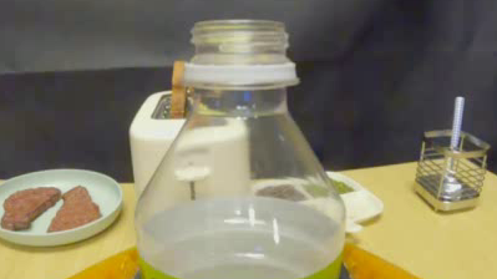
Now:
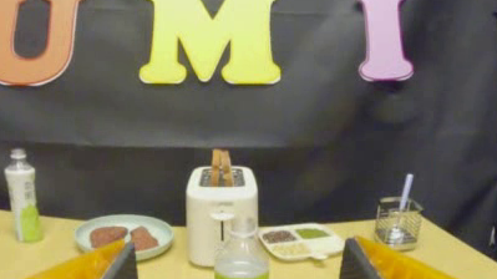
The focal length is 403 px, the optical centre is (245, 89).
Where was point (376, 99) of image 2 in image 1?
[394, 3]
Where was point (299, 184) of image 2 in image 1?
[300, 112]
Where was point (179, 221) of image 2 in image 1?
[126, 174]
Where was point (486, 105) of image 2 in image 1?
out of view
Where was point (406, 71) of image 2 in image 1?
out of view
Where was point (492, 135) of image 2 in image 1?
out of view
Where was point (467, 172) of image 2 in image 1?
out of view
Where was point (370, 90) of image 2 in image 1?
out of view
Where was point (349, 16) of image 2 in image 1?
out of view
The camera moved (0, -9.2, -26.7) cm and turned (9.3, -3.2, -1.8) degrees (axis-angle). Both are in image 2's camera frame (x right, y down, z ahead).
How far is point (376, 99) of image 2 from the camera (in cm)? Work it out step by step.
Match in image 1: (394, 3)
Lens distortion: too large to triangulate
Depth by eye ≈ 101.2 cm
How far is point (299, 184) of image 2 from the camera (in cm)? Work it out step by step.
Match in image 1: (300, 112)
Lens distortion: too large to triangulate
Depth by eye ≈ 96.4 cm
